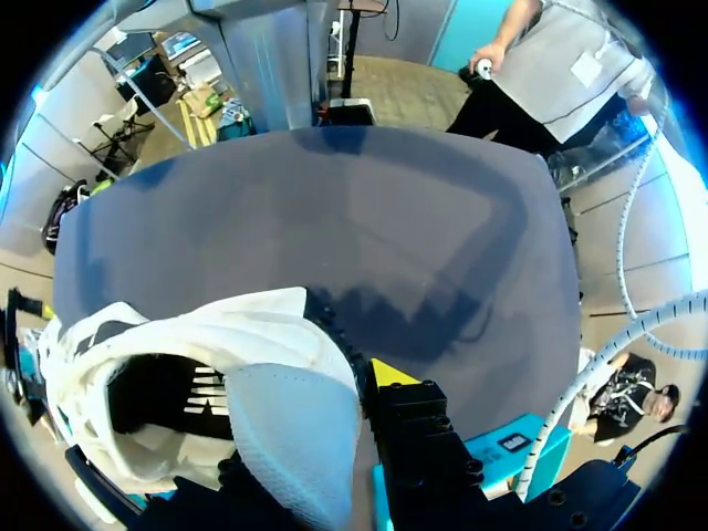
The spot at (x=453, y=195) has a depth from the camera of 400 millimetres.
From the viewpoint of this photo, the spot at (x=395, y=195) is 389 millimetres away.
Seen from the camera, the spot at (x=454, y=179) lies at a depth of 407 millimetres.
